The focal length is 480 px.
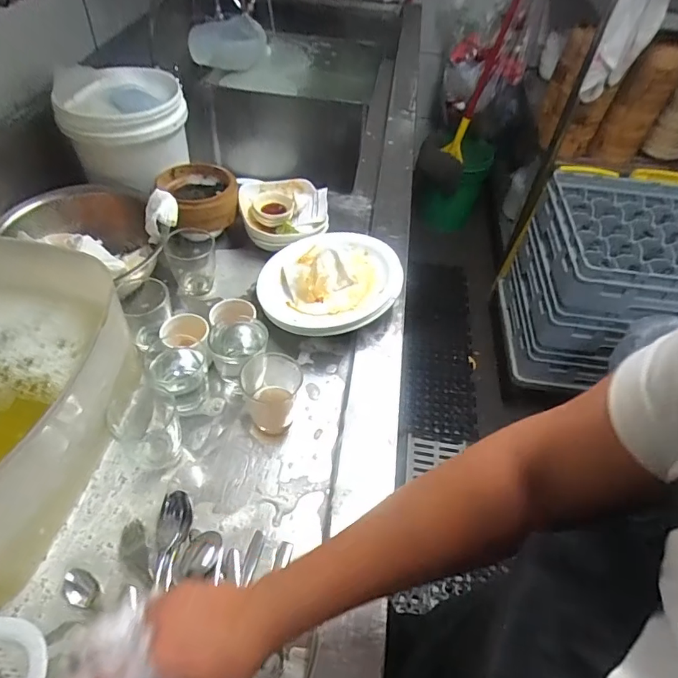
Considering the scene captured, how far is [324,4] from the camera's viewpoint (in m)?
2.375

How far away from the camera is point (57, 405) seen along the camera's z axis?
56.0cm

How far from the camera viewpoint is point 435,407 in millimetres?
1740

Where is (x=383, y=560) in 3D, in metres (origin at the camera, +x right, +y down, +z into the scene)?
(0.033, 0.163, 0.356)

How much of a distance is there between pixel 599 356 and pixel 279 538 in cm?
133.9

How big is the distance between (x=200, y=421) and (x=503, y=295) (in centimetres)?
158.0

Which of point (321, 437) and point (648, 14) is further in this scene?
point (648, 14)

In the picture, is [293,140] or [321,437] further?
[293,140]

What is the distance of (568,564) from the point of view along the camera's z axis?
0.284 metres

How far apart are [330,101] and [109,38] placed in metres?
0.570

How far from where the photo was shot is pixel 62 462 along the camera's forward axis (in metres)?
0.563

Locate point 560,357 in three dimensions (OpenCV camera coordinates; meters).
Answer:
(0.721, 0.060, 1.574)

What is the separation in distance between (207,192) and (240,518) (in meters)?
0.618

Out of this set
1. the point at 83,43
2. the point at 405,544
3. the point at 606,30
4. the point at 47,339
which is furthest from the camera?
the point at 606,30

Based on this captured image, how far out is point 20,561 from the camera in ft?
1.709

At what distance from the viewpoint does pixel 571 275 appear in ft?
4.461

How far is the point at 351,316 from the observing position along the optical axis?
0.729 metres

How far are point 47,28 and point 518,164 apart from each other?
7.555 ft

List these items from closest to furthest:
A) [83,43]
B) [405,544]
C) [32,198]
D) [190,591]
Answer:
[405,544], [190,591], [32,198], [83,43]

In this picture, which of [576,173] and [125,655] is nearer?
[125,655]

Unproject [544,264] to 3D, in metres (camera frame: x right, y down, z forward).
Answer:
(0.668, -0.242, 1.572)

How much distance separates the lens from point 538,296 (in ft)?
5.201

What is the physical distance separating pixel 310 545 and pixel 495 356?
154.8 centimetres
